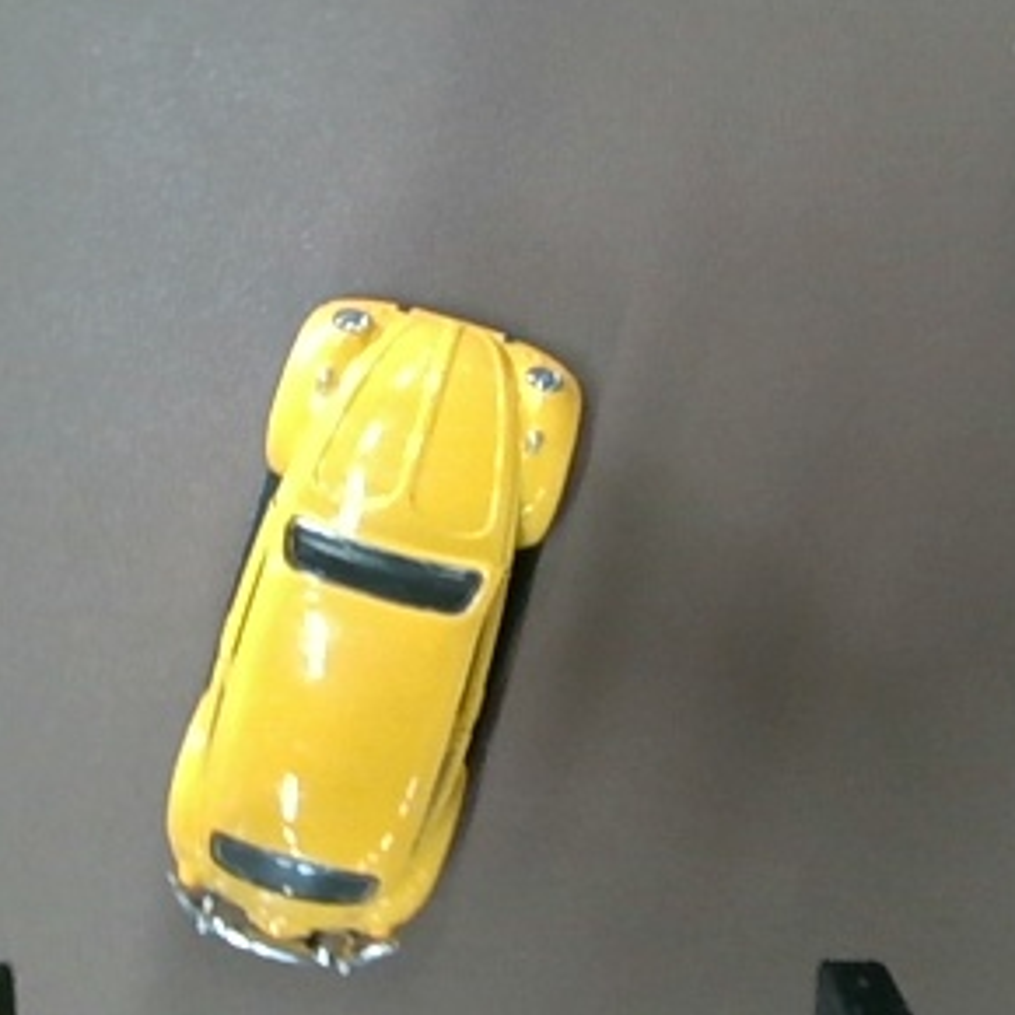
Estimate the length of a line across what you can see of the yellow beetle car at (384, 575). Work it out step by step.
Real span ≈ 11.1 cm
Edges: (283, 956), (452, 320)
Span in the image = √((452 - 283)² + (956 - 320)²) = 658 px
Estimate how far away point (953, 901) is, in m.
0.240
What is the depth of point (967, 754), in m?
0.237
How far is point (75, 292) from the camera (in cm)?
22.6
